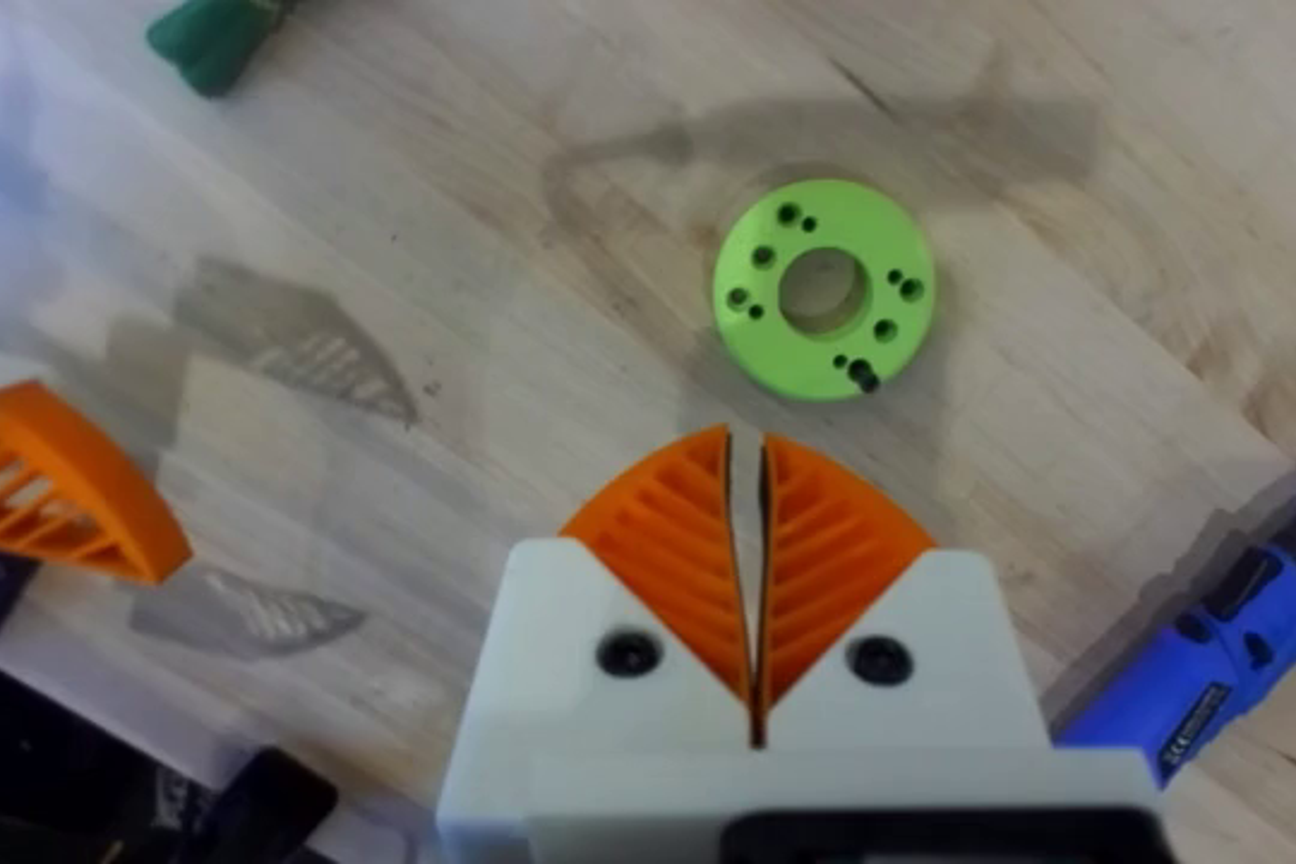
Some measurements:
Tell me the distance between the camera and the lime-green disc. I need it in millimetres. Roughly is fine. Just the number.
361

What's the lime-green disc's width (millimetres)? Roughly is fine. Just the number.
89

